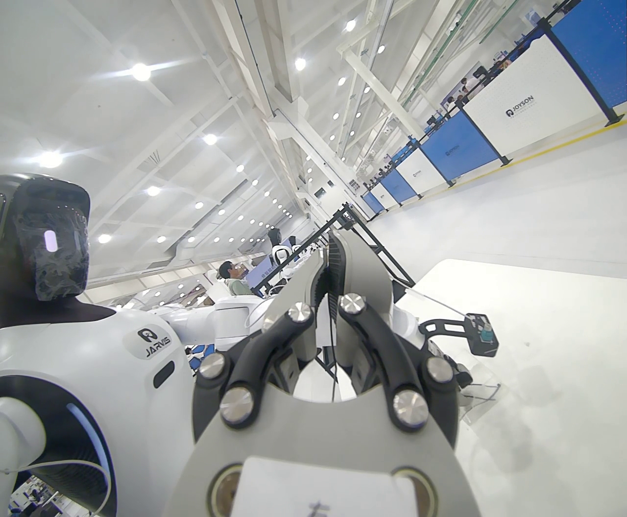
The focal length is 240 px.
Query: How far away from the viewer does the surface at 214,111 sit? Give it in meters. Answer in JSON.
Result: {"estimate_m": 3.71}
Query: The surface at 425,82 further away than the surface at 155,141? Answer in JSON.
Result: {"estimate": true}
Query: which of the surface at 485,35 and the surface at 375,205 does the camera see from farther away
Answer in JSON.
Result: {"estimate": "surface at 375,205"}
Query: Tell me the distance between the surface at 485,35 and the surface at 155,141. Give it in meters. Answer in JSON.
Result: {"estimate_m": 5.85}
Query: If I'm looking through this camera, how far away is the surface at 413,171? Give it in meters. Answer in JSON.
Result: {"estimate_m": 5.18}
Query: If I'm looking through this camera, how far away is the surface at 388,126? Give it in meters. Answer in JSON.
Result: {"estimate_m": 5.87}
Query: distance the surface at 413,171 and the surface at 425,82
Give it in meters. Answer in JSON.
Result: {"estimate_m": 2.22}
